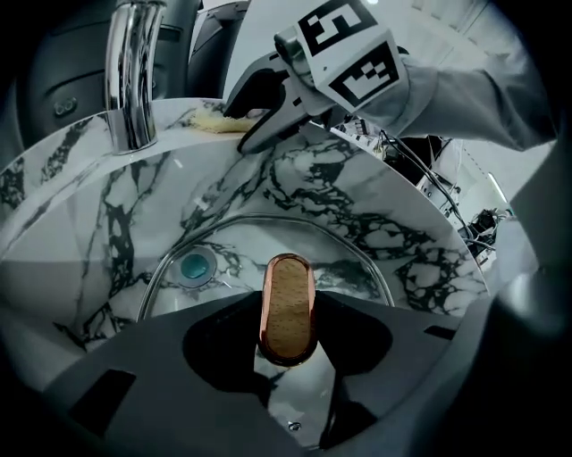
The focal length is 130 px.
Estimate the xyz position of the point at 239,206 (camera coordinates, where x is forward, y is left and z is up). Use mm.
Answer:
(250, 90, 40)

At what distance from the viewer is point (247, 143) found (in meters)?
0.147

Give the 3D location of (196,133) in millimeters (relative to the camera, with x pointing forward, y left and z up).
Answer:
(126, 108, 114)

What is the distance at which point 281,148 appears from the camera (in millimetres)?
223

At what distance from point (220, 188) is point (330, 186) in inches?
6.84

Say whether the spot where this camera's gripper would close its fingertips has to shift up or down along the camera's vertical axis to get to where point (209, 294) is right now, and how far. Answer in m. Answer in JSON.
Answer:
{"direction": "down", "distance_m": 0.028}

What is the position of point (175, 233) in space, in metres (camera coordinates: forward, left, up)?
(0.150, 0.145, -0.008)

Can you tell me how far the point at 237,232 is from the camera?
0.707 feet

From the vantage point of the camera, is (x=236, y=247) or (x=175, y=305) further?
(x=236, y=247)

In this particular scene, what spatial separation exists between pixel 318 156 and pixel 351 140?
0.186 feet

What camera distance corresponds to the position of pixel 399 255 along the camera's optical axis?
203mm

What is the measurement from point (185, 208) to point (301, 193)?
0.193 metres

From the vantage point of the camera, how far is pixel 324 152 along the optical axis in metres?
0.191

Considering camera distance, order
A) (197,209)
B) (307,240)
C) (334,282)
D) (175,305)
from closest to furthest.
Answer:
1. (175,305)
2. (197,209)
3. (334,282)
4. (307,240)

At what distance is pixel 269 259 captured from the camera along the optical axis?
20.0 centimetres

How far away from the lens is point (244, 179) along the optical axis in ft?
0.708

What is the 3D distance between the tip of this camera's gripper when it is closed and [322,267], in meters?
0.121

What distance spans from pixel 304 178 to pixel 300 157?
3.8 cm

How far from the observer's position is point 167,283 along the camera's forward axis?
13.0 centimetres

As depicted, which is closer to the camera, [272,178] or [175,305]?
[175,305]

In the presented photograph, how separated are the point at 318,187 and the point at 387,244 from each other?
0.161 metres

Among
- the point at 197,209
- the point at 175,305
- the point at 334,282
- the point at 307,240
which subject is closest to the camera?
the point at 175,305

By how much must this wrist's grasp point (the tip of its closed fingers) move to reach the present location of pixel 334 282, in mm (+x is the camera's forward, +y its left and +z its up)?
(94, -72, -37)

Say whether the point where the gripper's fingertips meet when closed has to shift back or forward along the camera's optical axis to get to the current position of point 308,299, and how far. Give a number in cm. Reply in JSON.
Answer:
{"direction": "back", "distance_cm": 2.1}

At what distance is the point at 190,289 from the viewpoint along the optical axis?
13.7cm

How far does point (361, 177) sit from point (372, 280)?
0.635 feet

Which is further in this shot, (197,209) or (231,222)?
(231,222)
